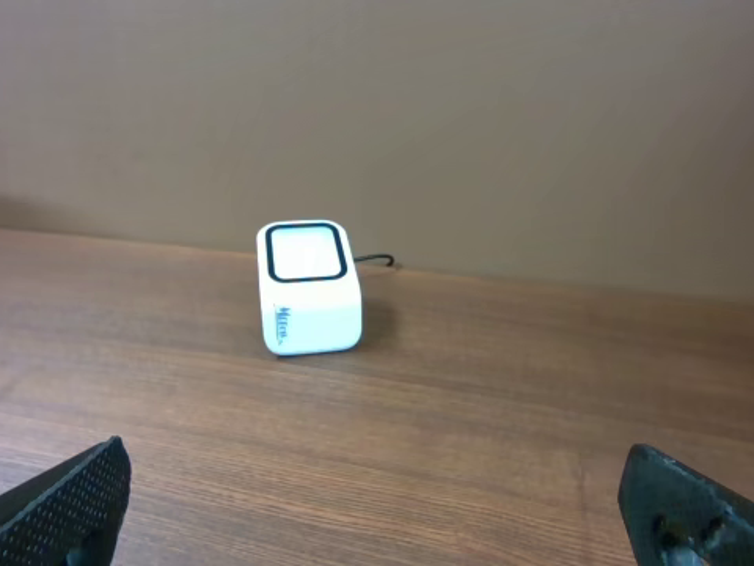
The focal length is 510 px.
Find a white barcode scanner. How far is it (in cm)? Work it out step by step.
Position in the image: (308, 280)
Endpoints: (259, 290), (358, 282)
Size in the image = sqrt((358 - 259)^2 + (290 - 282)^2) = 99 px
Real size ≈ 9.0 cm
Depth = focal length * real size / size in the image = 510 * 9.0 / 99 = 46.4 cm
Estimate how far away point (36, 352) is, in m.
0.46
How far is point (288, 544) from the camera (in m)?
0.29
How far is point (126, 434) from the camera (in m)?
0.37
